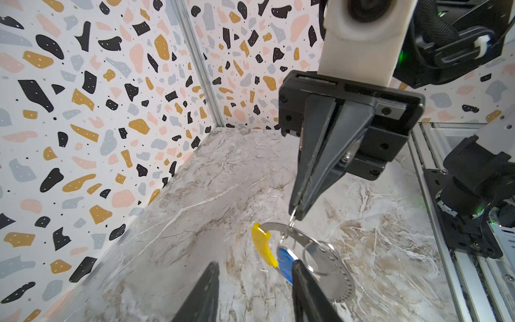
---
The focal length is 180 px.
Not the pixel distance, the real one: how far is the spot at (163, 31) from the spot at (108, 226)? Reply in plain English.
Somewhere around 58.1 centimetres.
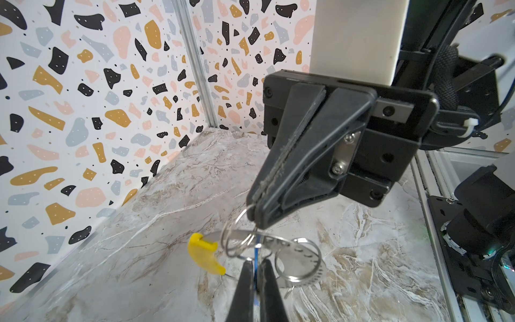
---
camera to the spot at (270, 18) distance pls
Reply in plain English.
The camera is 51.9 centimetres from the spot at (270, 18).
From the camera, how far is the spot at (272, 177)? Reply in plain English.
The spot at (272, 177) sits about 8.0 centimetres away.
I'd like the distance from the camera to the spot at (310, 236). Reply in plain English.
Approximately 38.7 centimetres.
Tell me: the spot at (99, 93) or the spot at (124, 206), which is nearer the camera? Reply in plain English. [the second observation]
Looks like the spot at (99, 93).
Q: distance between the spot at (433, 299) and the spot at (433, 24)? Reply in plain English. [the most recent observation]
Just about 37.1 centimetres.
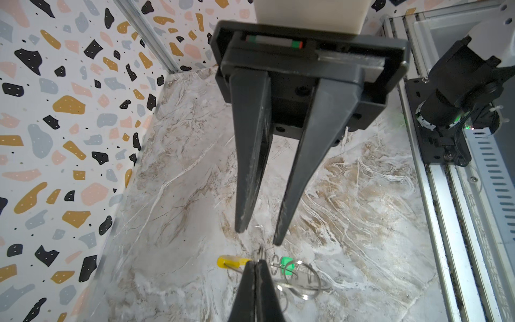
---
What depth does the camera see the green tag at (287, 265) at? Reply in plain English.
It's roughly 34.6 centimetres from the lens.
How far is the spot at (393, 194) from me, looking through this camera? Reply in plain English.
Close to 35.2 centimetres.
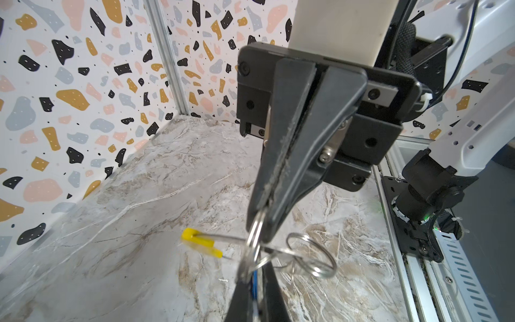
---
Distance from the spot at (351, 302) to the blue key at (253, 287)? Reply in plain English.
Straight line: 32.4 centimetres.
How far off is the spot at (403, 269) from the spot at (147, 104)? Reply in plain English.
That's roughly 81.5 centimetres.
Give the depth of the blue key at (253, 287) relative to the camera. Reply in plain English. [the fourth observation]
Roughly 7.7 centimetres from the viewpoint.
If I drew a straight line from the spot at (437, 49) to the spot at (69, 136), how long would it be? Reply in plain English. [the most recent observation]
Best guess: 66.6 centimetres.
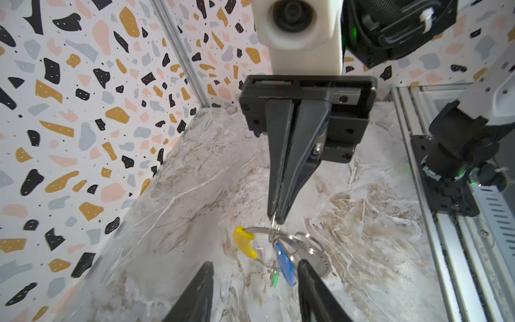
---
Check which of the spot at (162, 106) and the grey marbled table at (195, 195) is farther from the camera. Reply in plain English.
The farther one is the spot at (162, 106).
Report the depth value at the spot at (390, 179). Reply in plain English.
That's 41.6 centimetres.
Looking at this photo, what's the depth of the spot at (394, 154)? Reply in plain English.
45.2 centimetres.
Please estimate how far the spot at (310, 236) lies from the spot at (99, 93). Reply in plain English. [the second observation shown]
The distance is about 59.0 centimetres.
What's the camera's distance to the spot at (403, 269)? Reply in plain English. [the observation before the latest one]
Depth: 33.8 centimetres.
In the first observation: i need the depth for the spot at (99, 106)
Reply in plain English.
45.1 centimetres, roughly.
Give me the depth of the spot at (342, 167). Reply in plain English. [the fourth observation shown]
11.8 centimetres or so.
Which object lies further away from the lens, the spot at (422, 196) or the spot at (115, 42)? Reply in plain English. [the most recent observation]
The spot at (115, 42) is the farther one.
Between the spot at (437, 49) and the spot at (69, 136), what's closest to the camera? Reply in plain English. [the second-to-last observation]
The closer one is the spot at (437, 49).
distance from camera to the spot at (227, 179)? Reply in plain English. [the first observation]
Its depth is about 58.3 centimetres.
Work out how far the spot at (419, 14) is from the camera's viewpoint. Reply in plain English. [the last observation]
The camera is 15.4 centimetres from the spot at (419, 14).
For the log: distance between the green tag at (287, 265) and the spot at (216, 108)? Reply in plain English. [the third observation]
Around 44.6 centimetres.
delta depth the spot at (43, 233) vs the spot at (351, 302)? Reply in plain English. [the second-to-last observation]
My estimate is 10.7 centimetres.
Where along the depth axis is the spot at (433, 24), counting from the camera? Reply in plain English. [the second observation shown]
Its depth is about 12.6 centimetres.
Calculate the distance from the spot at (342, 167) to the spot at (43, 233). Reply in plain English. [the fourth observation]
Best guess: 63.1 centimetres.
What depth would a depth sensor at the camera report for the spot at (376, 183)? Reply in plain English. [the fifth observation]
41.8 centimetres.
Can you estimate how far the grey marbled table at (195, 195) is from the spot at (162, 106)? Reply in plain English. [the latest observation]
It comes to 35.1 centimetres.
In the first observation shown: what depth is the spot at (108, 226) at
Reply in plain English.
Maybe 49.8 centimetres.
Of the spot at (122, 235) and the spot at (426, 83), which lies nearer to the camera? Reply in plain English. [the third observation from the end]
Pretty sure it's the spot at (426, 83).
